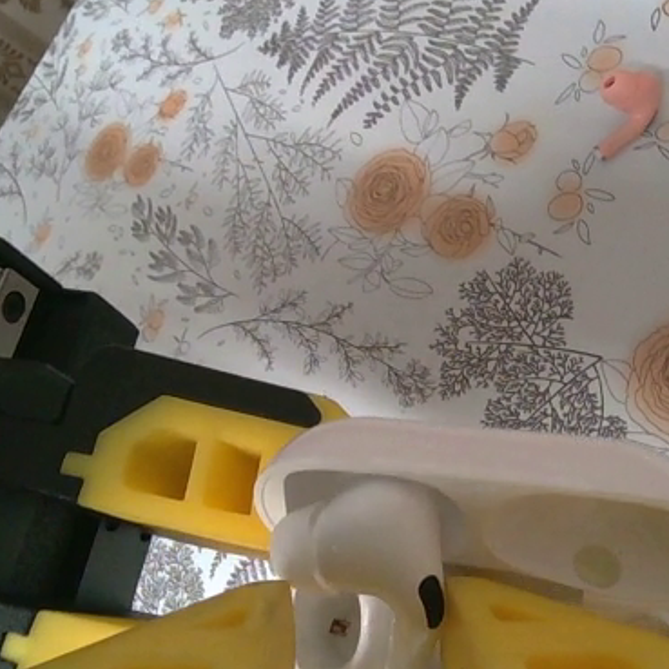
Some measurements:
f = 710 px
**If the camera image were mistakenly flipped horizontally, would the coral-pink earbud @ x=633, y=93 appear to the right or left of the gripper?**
left

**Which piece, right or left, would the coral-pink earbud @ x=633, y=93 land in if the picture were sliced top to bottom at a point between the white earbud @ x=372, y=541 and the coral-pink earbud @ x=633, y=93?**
right

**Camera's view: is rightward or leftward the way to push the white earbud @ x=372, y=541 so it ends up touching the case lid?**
rightward

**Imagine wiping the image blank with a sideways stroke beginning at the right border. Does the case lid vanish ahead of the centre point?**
yes

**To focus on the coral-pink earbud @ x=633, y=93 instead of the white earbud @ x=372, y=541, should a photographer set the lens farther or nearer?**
farther

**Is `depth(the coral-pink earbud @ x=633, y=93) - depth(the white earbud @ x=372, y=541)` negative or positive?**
positive

